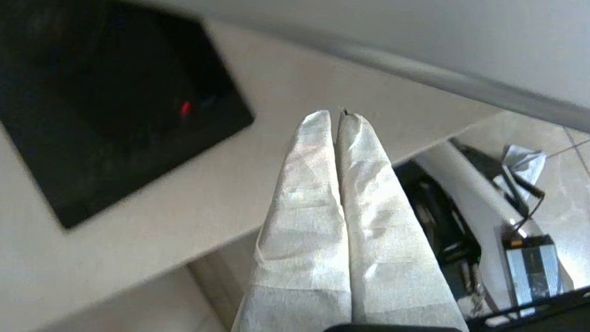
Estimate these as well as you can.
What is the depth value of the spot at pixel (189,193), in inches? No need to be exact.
About 18 inches.

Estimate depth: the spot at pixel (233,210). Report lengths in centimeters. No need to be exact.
Approximately 44 centimeters.

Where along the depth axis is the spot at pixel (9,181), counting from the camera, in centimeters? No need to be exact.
The spot at pixel (9,181) sits about 51 centimeters away.

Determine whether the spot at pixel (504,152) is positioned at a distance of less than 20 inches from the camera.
no

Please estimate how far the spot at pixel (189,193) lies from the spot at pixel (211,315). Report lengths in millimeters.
Around 948 millimeters.

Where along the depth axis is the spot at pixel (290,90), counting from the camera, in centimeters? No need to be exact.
The depth is 38 centimeters.

